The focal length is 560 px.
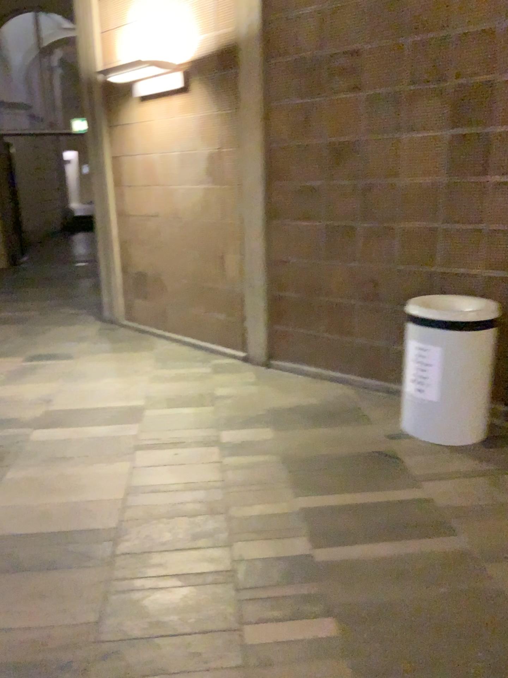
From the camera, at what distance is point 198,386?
3953 mm

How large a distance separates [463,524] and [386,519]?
1.01 feet

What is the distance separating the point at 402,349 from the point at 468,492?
1063 millimetres

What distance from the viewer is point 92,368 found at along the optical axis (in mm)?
4367

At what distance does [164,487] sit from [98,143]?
11.4 feet

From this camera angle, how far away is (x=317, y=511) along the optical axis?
2445mm

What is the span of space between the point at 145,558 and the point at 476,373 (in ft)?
6.58

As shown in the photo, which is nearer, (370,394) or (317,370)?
(370,394)

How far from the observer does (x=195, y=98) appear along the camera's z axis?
4.14 metres

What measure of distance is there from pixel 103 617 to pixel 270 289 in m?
2.58

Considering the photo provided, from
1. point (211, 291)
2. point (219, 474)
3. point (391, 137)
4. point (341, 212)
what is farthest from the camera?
point (211, 291)

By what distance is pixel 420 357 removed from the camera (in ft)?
9.59

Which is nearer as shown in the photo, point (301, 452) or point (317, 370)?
point (301, 452)

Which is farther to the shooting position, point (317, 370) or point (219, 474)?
point (317, 370)

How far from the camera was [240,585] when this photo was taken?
199 cm

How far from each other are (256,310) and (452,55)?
6.59 feet

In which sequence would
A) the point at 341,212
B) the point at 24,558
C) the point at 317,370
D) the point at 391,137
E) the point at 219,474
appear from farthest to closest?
the point at 317,370, the point at 341,212, the point at 391,137, the point at 219,474, the point at 24,558

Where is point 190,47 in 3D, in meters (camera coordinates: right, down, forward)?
(-0.44, -2.02, 4.02)

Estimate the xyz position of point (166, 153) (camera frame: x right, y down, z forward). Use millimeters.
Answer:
(-679, -1401, 4445)

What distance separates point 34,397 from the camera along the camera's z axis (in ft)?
12.5

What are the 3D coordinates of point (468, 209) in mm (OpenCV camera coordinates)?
(1202, -682, 3148)

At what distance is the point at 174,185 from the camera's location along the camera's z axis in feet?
14.6

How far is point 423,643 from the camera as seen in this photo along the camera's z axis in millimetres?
1726
